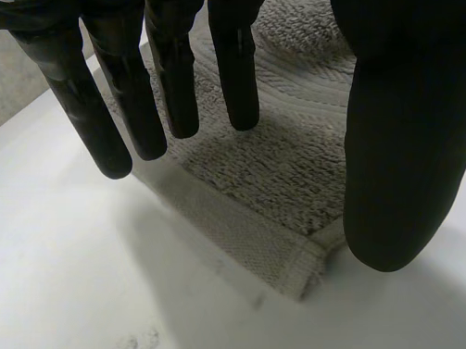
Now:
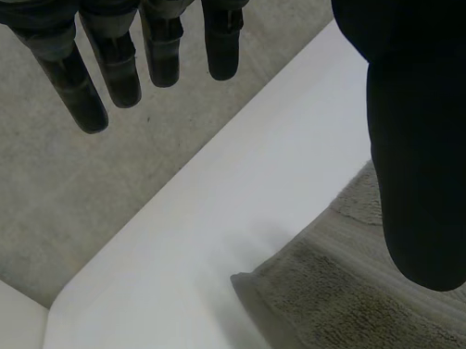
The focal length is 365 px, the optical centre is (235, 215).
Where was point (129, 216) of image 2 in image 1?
[2, 119]
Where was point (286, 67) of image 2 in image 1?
out of view
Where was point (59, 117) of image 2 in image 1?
out of view
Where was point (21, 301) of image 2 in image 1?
out of view
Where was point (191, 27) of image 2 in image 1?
out of view
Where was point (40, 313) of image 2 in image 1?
out of view
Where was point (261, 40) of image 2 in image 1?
out of view
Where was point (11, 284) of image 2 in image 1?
out of view
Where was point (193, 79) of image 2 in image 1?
out of view
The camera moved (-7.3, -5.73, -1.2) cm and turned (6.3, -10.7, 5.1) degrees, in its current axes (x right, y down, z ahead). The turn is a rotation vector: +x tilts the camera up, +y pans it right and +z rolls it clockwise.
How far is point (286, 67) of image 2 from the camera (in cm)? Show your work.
Same point in image 1: out of view, so can't triangulate
Estimated depth ≈ 66.2 cm
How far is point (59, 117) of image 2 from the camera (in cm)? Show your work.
Same point in image 1: out of view, so can't triangulate
Estimated depth ≈ 56.3 cm
